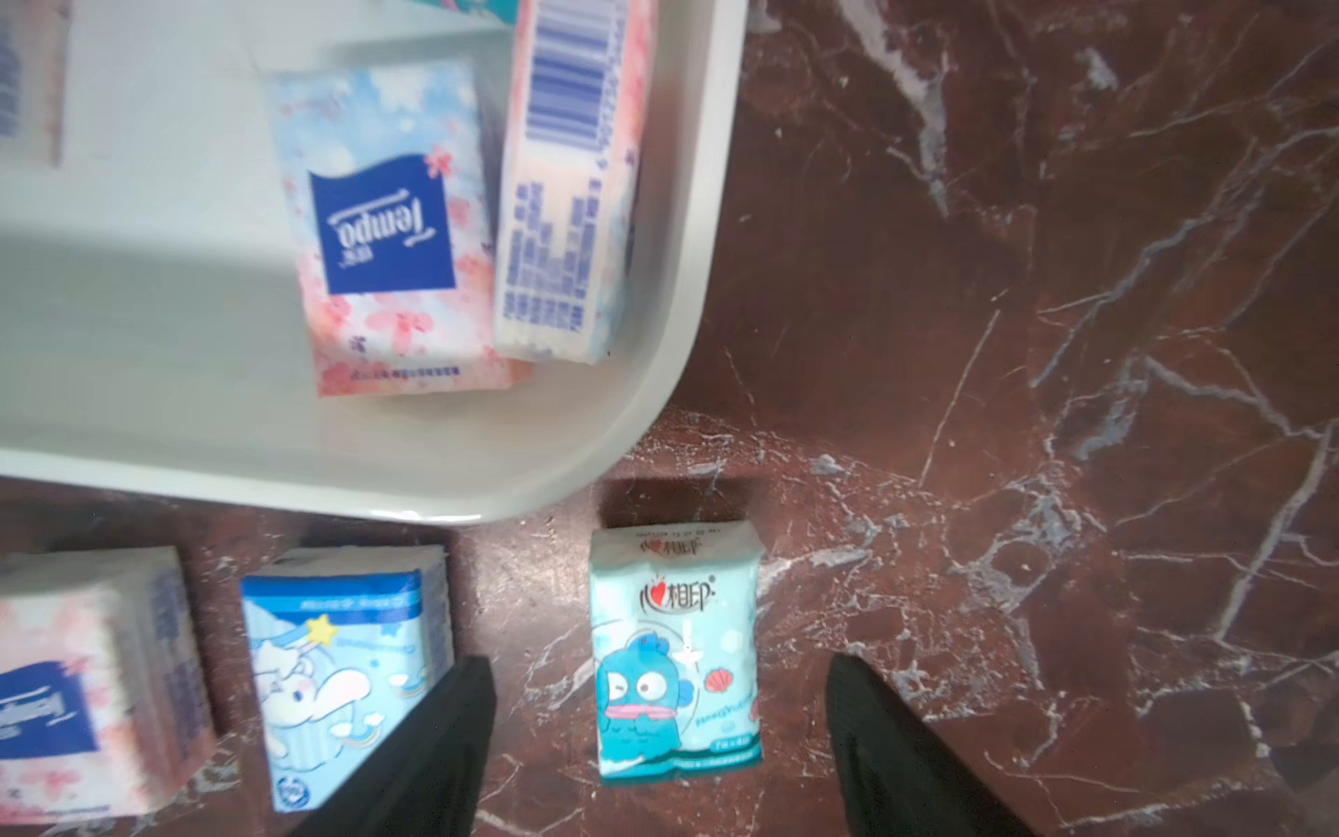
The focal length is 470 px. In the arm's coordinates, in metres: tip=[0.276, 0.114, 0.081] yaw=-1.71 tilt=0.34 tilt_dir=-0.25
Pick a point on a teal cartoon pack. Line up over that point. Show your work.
Teal cartoon pack: at (674, 651)
Going straight down, the gripper lands at: (655, 580)
Gap right in the picture ≈ 0.006 m
Gap up in the picture ≈ -0.021 m
Picture right, in the arm's axes = (cos(yaw), sin(yaw)) = (cos(-1.71), sin(-1.71)) = (-0.139, -0.990)
Picture up, in the arm's axes = (-sin(yaw), cos(yaw)) = (0.990, -0.139)
Move = gap right × picture right + gap up × picture up = 0.006 × (-0.139, -0.990) + (-0.021) × (0.990, -0.139) = (-0.022, -0.003) m
New position = tip + move = (0.276, 0.114) + (-0.022, -0.003) = (0.254, 0.111) m
Distance to move = √((-0.022)² + (-0.003)²) = 0.022 m
Lined up already (within 0.02 m)? 0.022 ≥ 0.02, so no
